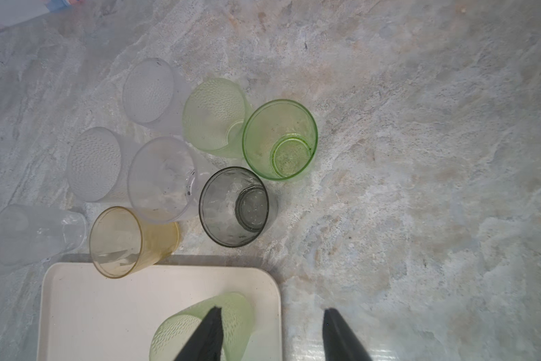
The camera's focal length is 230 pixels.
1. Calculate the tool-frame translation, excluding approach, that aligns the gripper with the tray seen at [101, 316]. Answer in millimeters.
251 millimeters to the left; 225 millimeters down
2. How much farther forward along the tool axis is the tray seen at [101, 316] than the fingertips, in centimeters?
16.8 centimeters
